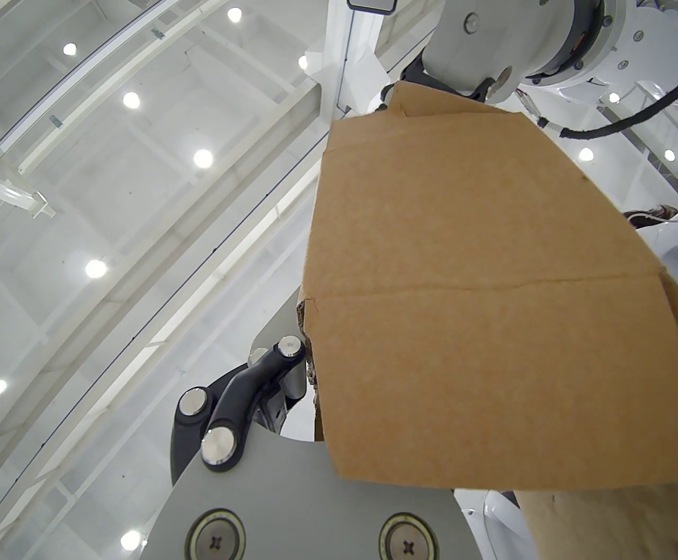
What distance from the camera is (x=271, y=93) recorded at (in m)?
3.31

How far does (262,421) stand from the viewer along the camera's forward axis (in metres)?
0.07

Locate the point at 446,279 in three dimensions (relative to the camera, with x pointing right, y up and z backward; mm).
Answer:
(36, -2, -73)

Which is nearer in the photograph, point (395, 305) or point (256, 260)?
point (395, 305)

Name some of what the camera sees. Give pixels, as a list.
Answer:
- broad carton panel (467,297)

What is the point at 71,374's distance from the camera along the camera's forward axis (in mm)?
3355

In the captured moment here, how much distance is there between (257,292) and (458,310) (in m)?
3.79

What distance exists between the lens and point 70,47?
2.69 m

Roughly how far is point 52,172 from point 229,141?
231.5 centimetres

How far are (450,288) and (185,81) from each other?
14.688 feet

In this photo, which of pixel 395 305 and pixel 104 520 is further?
pixel 104 520

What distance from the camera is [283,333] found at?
97 mm

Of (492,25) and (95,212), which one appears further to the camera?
(95,212)

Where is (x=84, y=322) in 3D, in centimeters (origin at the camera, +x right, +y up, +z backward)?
(-297.8, -59.2, -309.8)

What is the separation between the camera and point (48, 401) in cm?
329.4

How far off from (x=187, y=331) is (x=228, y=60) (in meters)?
3.75

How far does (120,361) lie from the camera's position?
10.290ft

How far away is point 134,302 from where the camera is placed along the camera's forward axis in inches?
135.93
